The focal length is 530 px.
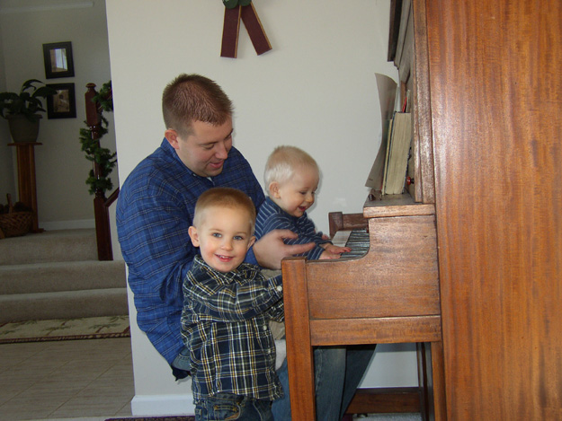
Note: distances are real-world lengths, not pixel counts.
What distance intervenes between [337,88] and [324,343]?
1343 millimetres

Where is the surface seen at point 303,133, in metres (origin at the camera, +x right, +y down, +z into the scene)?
(0.09, -0.31, 2.15)

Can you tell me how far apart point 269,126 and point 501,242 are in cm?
138

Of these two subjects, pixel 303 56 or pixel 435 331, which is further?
pixel 303 56

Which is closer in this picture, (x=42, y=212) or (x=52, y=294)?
(x=52, y=294)

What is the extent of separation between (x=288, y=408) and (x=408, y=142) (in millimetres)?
713

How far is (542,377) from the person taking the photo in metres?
0.93

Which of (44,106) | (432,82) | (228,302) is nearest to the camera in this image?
(432,82)

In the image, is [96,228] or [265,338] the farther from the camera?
[96,228]

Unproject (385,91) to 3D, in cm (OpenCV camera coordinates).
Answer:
(30, -35, 154)

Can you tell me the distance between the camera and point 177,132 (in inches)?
57.2

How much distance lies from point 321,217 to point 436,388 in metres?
1.22

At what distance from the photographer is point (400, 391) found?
2039mm

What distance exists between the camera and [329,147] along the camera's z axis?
2143mm

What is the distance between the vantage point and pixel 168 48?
216 centimetres

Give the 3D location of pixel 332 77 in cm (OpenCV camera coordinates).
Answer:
(20, -53, 211)

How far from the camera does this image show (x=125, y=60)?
218 centimetres

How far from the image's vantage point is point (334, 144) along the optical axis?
7.02 ft

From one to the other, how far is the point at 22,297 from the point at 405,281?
4.18m

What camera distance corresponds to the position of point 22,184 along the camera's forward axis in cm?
609

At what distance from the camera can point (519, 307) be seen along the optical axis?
3.03ft

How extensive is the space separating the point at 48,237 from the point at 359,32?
4.03m

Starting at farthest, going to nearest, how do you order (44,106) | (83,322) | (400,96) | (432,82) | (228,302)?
(44,106) → (83,322) → (400,96) → (228,302) → (432,82)
